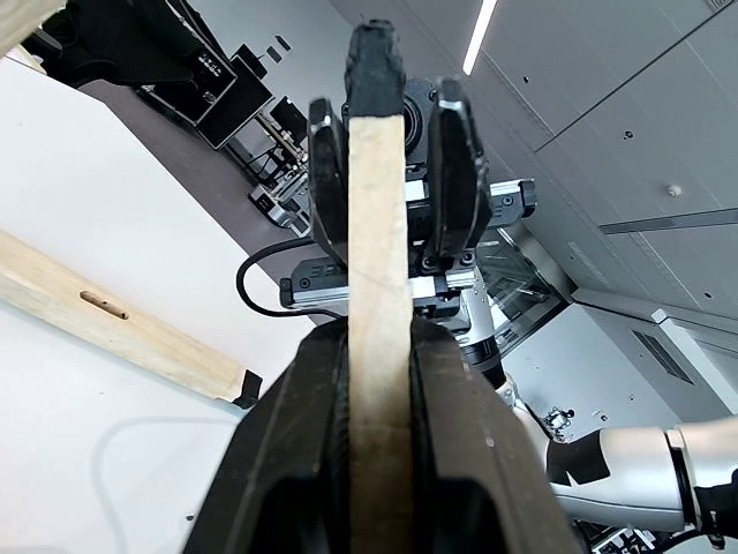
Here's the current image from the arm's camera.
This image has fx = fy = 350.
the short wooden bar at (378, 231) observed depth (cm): 7.3
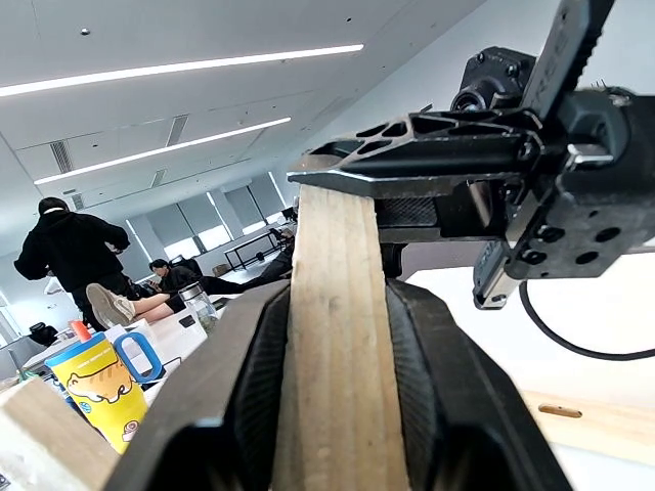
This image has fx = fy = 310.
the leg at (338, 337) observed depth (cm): 8.3
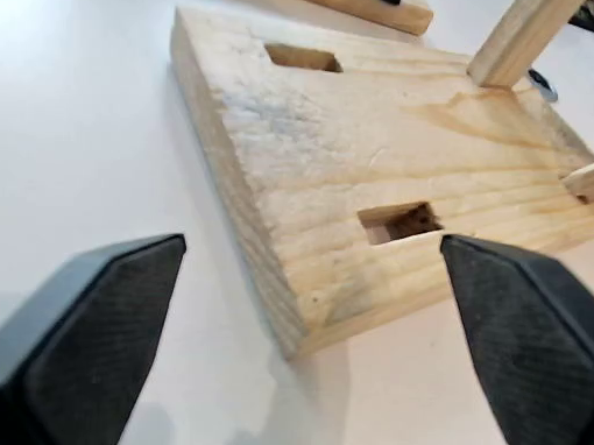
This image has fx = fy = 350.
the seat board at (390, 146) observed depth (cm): 14.9
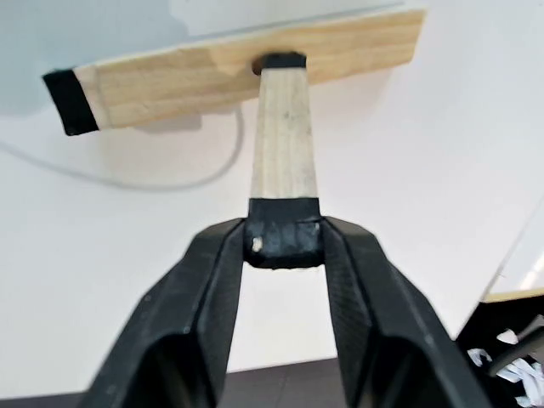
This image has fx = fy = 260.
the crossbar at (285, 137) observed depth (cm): 10.8
